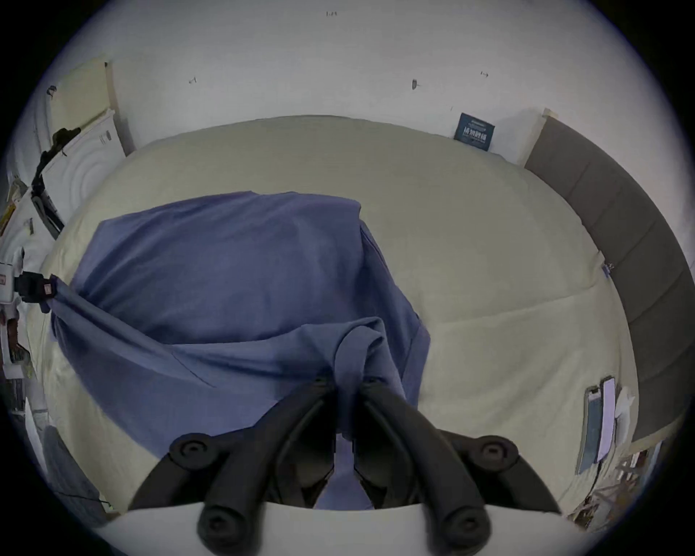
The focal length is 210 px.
Estimate the camera's range to point (272, 312). In cm, please. No need to be exact. Digits only.
17
Tell me how far into the scene point (402, 357) sits, measured from the camera. In cm, please. No need to be exact. Digits only.
16
Determine whether point (256, 280) is positioned at a distance of less than 36 cm from the camera. Return a boolean.
True
Point (352, 389) vs point (461, 239), which is nearer the lens?
point (352, 389)
